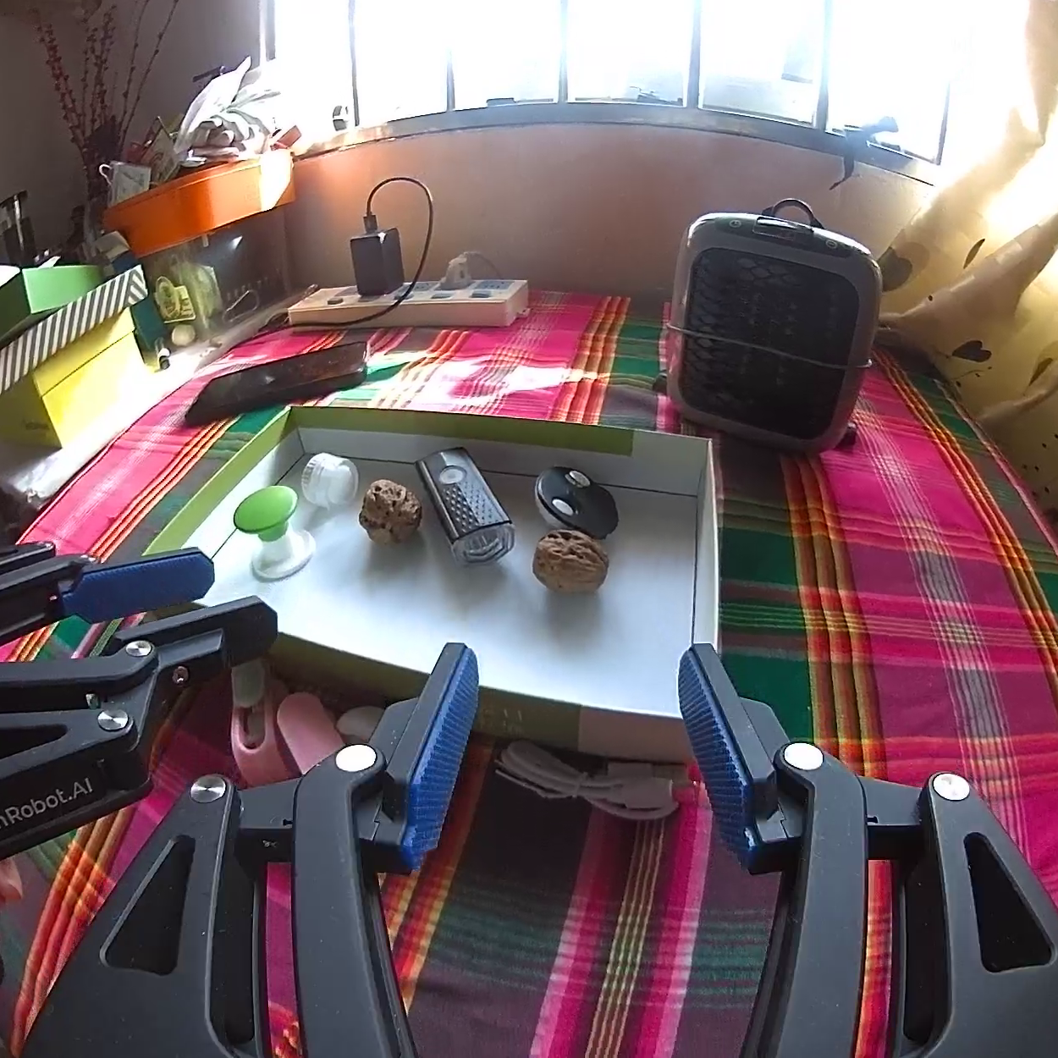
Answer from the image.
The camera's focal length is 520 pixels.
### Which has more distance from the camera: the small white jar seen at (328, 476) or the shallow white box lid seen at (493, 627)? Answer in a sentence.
Comparing how far the shallow white box lid seen at (493, 627) and the small white jar seen at (328, 476) are from the camera, the farther is the small white jar.

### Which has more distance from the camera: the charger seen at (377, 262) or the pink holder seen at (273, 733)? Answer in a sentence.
Comparing how far the pink holder seen at (273, 733) and the charger seen at (377, 262) are from the camera, the farther is the charger.

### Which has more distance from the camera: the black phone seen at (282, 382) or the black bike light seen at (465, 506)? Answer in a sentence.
Comparing how far the black bike light seen at (465, 506) and the black phone seen at (282, 382) are from the camera, the farther is the black phone.

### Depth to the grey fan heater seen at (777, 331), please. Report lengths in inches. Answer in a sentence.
The distance between the lens and the grey fan heater seen at (777, 331) is 9.9 in.

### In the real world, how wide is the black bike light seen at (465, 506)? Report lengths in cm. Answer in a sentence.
The true width of the black bike light seen at (465, 506) is 2.6 cm.

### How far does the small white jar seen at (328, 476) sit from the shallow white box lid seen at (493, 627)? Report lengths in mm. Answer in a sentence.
The segment joining the shallow white box lid seen at (493, 627) and the small white jar seen at (328, 476) has a length of 117 mm.

